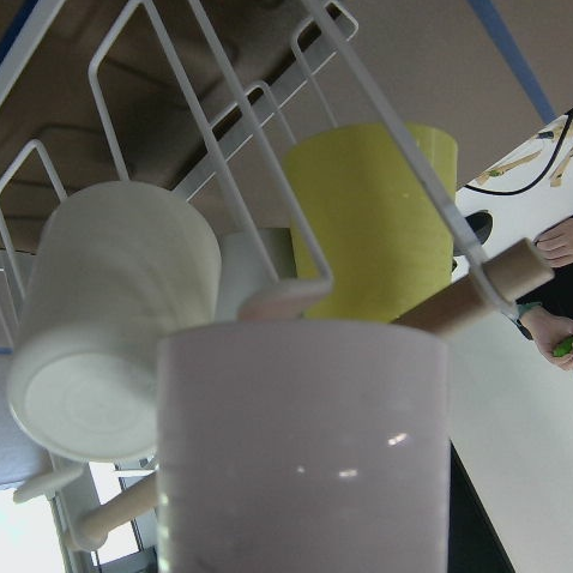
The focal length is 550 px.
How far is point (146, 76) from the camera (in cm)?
26.3
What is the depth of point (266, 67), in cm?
28.5
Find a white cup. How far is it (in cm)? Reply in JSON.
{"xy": [110, 335], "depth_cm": 15.0}
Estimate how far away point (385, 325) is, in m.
0.101
